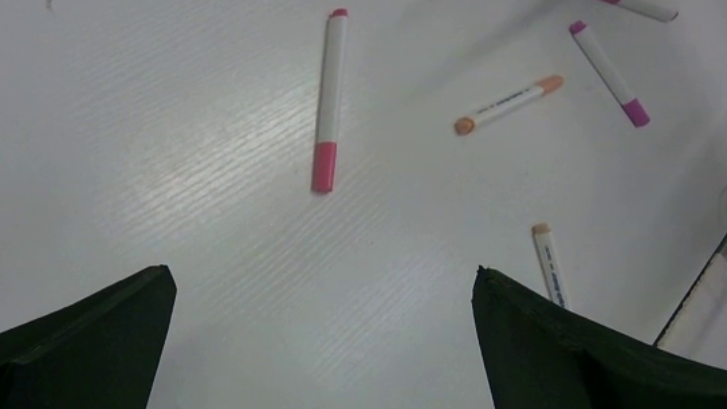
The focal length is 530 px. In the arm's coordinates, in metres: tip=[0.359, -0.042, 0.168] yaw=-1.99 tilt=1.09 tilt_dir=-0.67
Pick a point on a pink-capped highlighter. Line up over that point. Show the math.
Pink-capped highlighter: pixel (338, 22)
Spot straight below the gripper: (205, 293)
Error right in the picture ≈ 0.079 m
Error up in the picture ≈ 0.176 m
Picture right, in the arm's axes = (cos(yaw), sin(yaw)) = (cos(-1.99), sin(-1.99)) = (-0.407, -0.913)
Picture up, in the arm's axes = (-sin(yaw), cos(yaw)) = (0.913, -0.407)
Move = error right · picture right + error up · picture up = 0.079 · (-0.407, -0.913) + 0.176 · (0.913, -0.407) = (0.129, -0.144) m
Goal = tip + move = (0.359, -0.042) + (0.129, -0.144) = (0.488, -0.186) m
Distance to move = √(0.129² + (-0.144)²) = 0.193 m
Lined up already (within 0.02 m)? 0.193 ≥ 0.02, so no
